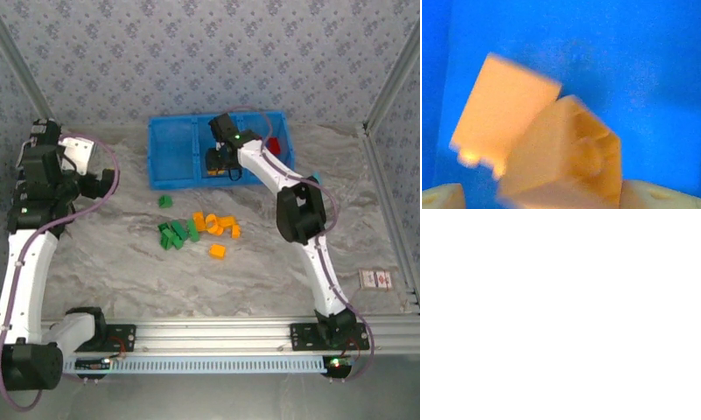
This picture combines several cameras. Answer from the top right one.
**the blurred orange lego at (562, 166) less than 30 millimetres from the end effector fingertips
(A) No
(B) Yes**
(B)

